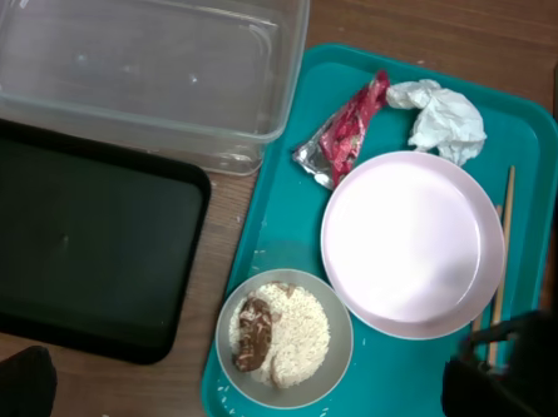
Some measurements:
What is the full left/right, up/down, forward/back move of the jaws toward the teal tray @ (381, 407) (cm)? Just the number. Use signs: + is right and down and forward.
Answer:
[12.7, 25.9, 20.5]
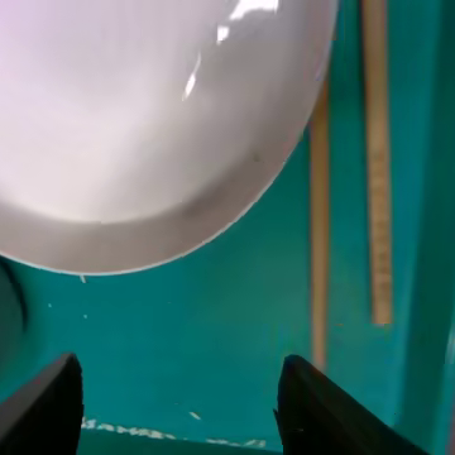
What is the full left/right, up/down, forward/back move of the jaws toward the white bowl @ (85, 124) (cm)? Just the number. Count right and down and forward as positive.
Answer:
[-3.8, -4.0, 9.4]
